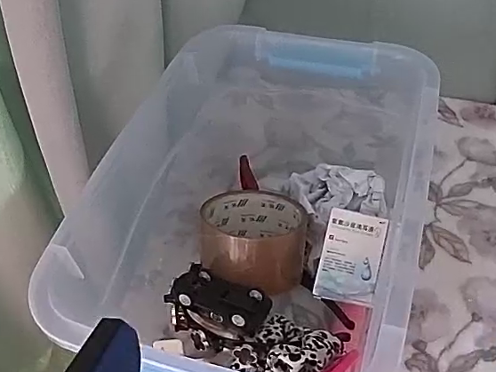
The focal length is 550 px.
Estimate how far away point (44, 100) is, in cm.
37.2
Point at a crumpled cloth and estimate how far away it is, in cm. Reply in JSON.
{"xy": [337, 186], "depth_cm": 46.0}
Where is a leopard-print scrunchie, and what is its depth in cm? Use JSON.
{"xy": [288, 352], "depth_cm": 33.9}
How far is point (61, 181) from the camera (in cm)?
42.5
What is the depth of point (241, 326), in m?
0.37
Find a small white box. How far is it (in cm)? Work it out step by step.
Pixel: (352, 255)
Opposite edges: (340, 302), (360, 213)
Span in pixels = √((360 - 340)² + (302 - 213)²) = 91 px
Real span ≈ 6.9 cm
Distance from the camera = focal length · real span / span in pixels = 550 · 6.9 / 91 = 41.7 cm
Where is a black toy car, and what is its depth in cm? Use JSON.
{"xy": [219, 305], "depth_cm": 38.3}
